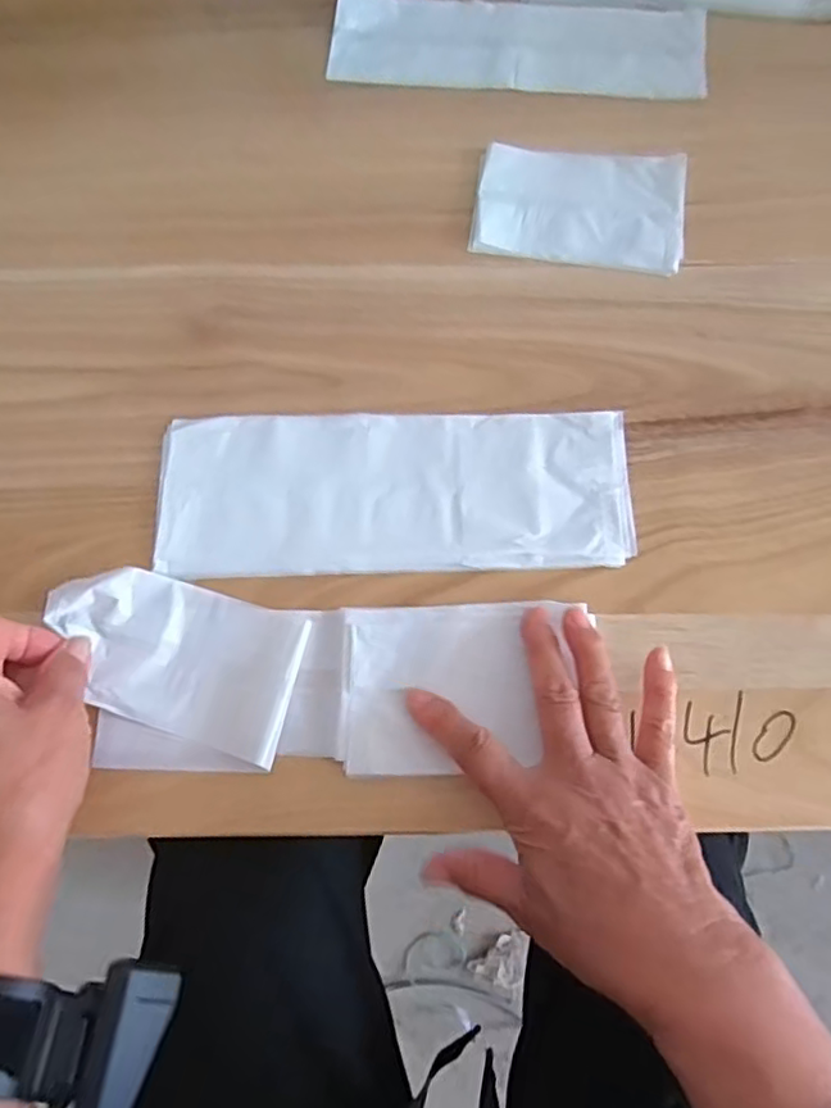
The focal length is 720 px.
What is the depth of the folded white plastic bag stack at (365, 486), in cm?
39.7
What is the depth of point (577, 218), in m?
0.45
